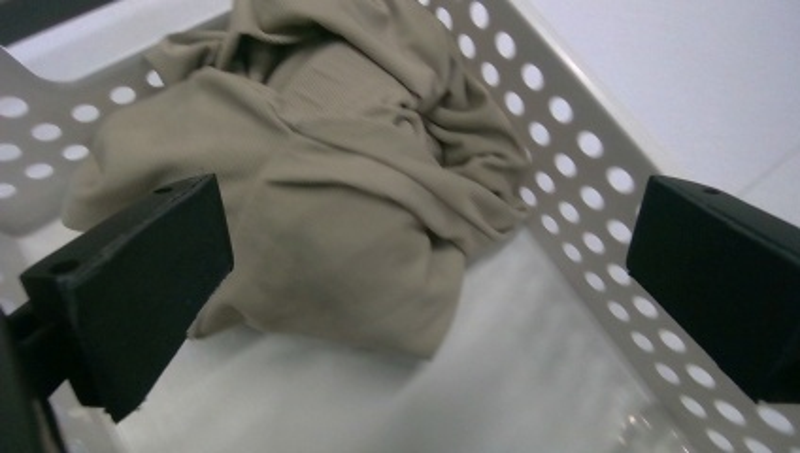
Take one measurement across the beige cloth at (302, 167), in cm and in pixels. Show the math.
Real size: about 13.4 cm
Opposite edges: (160, 74), (461, 272)
Size in pixels = sqrt((461 - 160)^2 + (272 - 74)^2) = 360 px
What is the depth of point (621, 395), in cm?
17.9
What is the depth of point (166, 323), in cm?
6.9
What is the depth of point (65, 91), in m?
0.14
